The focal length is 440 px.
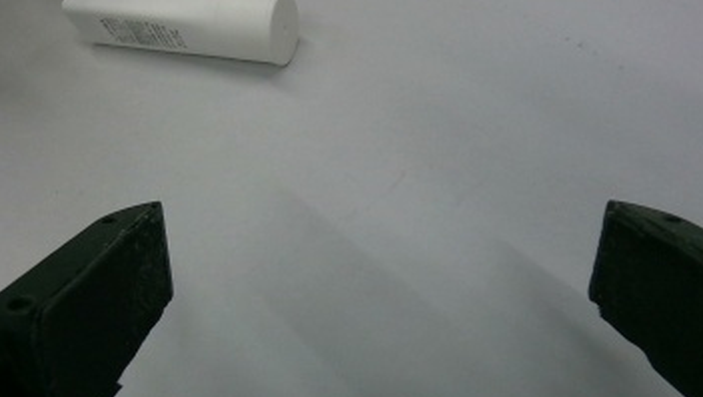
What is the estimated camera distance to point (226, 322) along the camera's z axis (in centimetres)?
12.0

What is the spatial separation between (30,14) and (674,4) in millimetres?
262

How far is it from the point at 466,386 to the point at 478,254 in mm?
34

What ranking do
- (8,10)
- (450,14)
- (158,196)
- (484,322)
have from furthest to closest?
(8,10), (450,14), (158,196), (484,322)

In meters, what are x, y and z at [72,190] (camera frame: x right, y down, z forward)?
(-0.095, -0.003, 0.144)

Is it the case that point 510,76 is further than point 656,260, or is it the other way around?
point 510,76

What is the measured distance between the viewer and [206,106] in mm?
154

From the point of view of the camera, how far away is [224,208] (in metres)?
0.135

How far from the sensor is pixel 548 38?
0.153 metres

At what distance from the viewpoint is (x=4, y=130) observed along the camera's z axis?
0.521 ft

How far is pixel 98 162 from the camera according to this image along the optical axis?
0.485 feet

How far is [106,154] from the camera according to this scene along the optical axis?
5.87 inches

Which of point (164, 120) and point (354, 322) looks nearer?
point (354, 322)

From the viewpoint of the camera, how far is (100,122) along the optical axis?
156mm

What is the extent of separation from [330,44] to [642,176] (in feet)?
0.365

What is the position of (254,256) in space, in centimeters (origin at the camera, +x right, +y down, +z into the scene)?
(-2.9, 1.7, 12.8)

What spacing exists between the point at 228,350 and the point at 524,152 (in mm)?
104
